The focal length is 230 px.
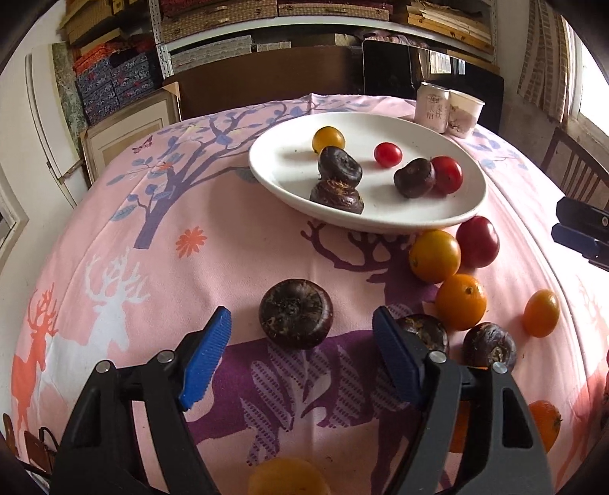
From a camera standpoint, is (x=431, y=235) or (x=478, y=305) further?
(x=431, y=235)

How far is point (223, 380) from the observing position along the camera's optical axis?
11.7 cm

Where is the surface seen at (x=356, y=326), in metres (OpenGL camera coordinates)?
(0.034, -0.046, -0.135)

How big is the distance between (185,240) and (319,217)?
121 millimetres

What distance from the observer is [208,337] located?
0.276 feet

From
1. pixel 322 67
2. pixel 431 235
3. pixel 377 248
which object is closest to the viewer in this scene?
pixel 431 235

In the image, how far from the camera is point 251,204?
8.45 inches

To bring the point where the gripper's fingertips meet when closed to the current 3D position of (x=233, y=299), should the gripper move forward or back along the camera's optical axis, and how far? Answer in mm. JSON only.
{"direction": "forward", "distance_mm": 22}

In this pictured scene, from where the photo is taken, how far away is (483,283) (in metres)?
0.143

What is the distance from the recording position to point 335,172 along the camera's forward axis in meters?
0.187

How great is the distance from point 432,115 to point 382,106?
5.62 inches

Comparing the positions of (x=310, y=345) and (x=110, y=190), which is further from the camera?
(x=110, y=190)

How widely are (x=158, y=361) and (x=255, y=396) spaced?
0.223 ft

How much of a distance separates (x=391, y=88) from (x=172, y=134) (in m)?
0.964

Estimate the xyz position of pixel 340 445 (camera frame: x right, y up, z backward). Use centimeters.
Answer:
(2.0, -10.1, -8.9)

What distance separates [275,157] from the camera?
0.249 metres

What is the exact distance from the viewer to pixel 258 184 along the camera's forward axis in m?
0.237

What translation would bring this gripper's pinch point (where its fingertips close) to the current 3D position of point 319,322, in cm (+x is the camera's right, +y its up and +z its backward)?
(0.9, -0.2, 1.4)

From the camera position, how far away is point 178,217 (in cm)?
21.4

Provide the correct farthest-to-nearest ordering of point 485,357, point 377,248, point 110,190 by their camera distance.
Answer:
point 110,190 → point 377,248 → point 485,357

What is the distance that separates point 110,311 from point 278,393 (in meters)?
0.155

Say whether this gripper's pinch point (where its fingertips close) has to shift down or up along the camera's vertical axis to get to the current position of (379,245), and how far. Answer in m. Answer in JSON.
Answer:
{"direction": "up", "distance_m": 0.039}

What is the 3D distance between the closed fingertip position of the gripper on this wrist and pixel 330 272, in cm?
4.2

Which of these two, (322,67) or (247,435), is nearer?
(247,435)

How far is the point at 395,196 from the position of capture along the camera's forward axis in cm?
20.2

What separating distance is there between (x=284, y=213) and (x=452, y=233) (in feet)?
0.501

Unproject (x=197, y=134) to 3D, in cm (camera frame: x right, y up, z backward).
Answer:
(-19.6, 21.9, -37.2)
